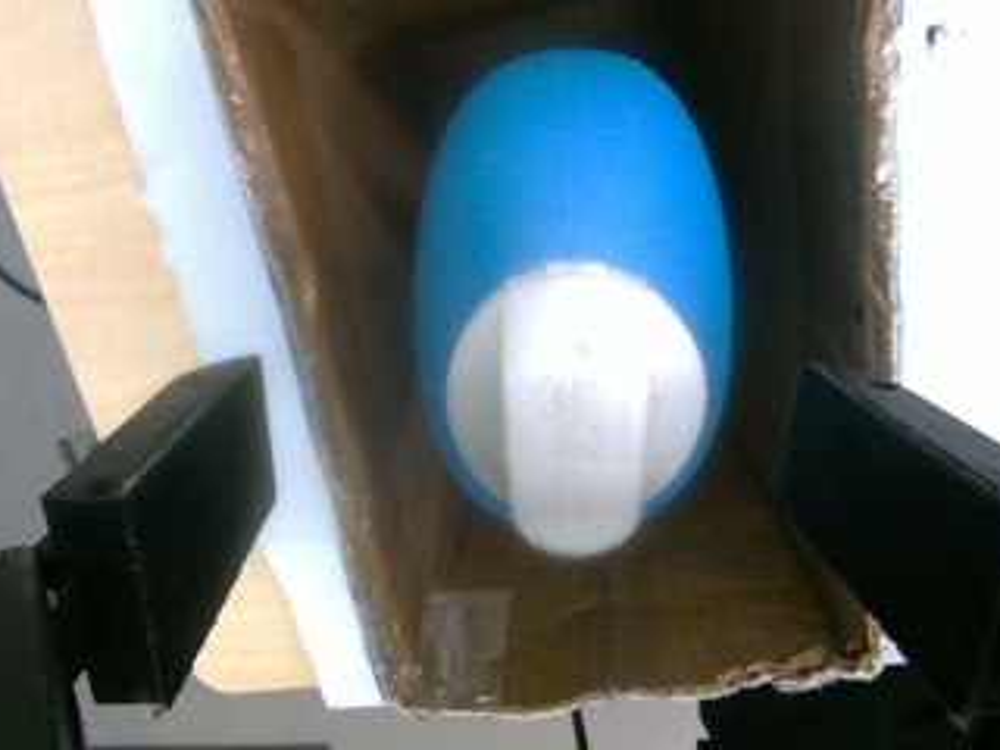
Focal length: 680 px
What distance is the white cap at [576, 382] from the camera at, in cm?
Somewhere near 7.8 cm.
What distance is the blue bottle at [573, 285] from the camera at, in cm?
Somewhere near 8.2 cm.
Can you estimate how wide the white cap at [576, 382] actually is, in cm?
The white cap at [576, 382]: about 3.1 cm.
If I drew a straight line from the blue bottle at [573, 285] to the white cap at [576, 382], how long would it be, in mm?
Roughly 12 mm.
